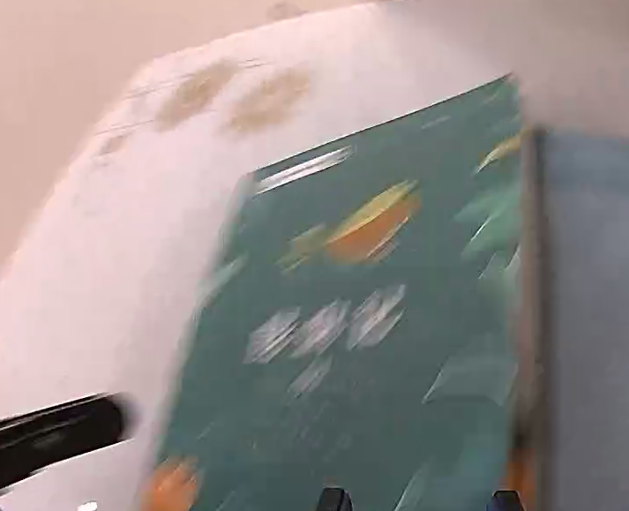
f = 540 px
From the camera, how far is the spot at (560, 277)? I need it in centimeters. Tell me briefly.
=> Depth: 15.5 centimeters.
Checking: how far is the spot at (553, 145) from my camera right now? I need it in centimeters. Tell me briefly.
=> Its depth is about 19.5 centimeters.
Give me the depth of the spot at (486, 3). I need it in centimeters. Tell me briefly.
=> That's 30.0 centimeters.
please estimate depth for the spot at (259, 195)
I need it in centimeters. Tell me briefly.
=> The spot at (259, 195) sits about 27.7 centimeters away.
Does the spot at (273, 479) or the spot at (513, 0) sit farther from the camera? Tell me briefly.
=> I think the spot at (513, 0).
Would the spot at (590, 320) be more than 19 centimeters from the camera in this shot? Answer yes or no.
=> No.
If you stretched a string from the spot at (259, 195) straight to the spot at (486, 3), how long would it be? I need it in centimeters. Tell me briefly.
=> Looks like 18.1 centimeters.
Kindly provide the distance between the spot at (560, 277) and the spot at (513, 0). I need it in centimeters. Tell me briefly.
=> I'd say 21.6 centimeters.
